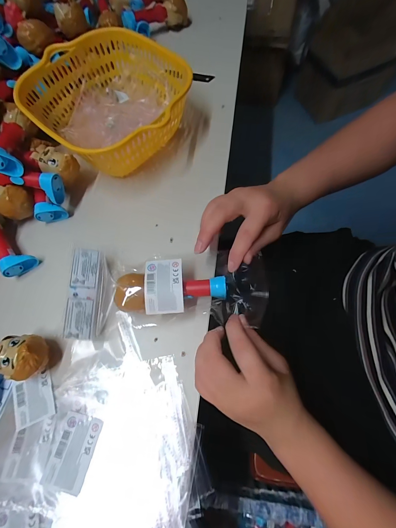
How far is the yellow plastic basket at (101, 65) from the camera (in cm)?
34.8
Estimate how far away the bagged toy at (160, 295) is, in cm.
27.2
